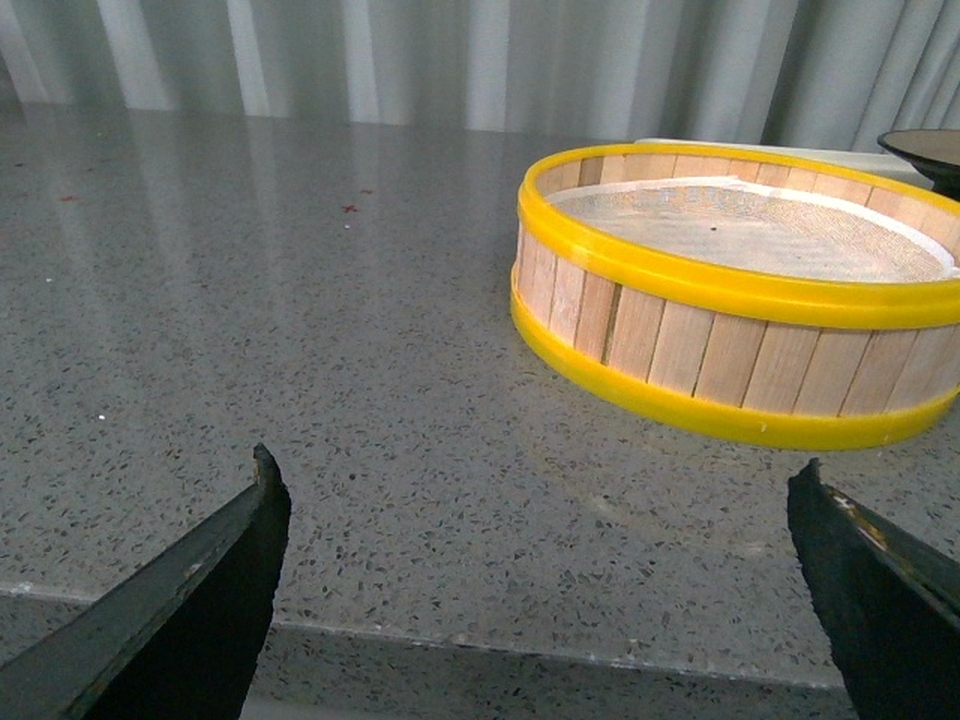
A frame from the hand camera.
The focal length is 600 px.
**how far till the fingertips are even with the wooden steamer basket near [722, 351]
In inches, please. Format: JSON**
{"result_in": 4.5}

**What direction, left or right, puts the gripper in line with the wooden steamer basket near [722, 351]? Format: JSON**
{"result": "right"}

